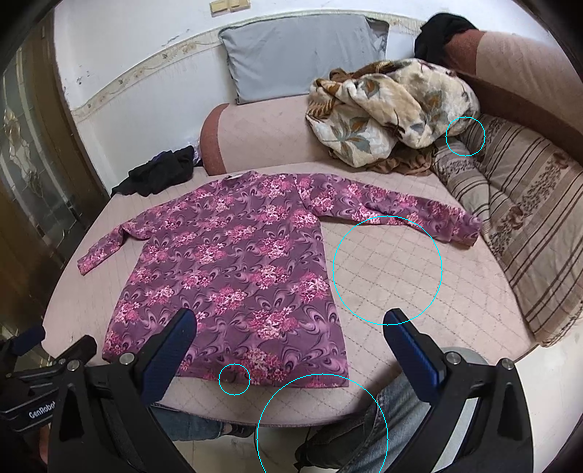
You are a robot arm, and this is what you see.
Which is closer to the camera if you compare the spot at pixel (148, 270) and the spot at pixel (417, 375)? The spot at pixel (417, 375)
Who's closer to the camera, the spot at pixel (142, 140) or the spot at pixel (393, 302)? The spot at pixel (393, 302)
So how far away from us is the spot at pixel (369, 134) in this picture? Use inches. ~21.2 inches
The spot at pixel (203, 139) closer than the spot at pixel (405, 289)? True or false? False
